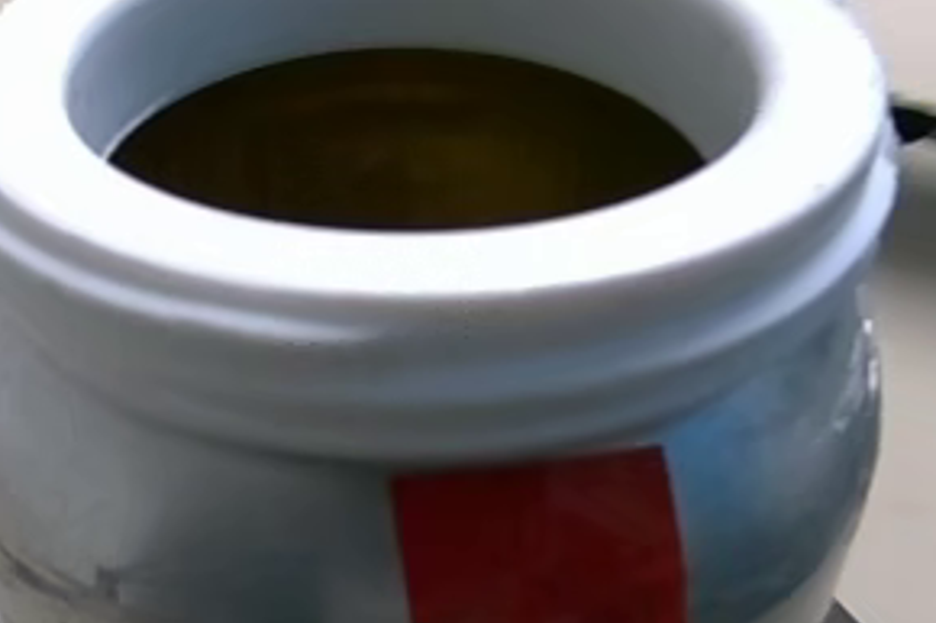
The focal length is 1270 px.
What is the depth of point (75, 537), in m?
0.070
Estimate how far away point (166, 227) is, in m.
0.062
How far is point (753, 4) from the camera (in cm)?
7.6
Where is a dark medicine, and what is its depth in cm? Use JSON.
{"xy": [385, 137], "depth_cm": 9.5}
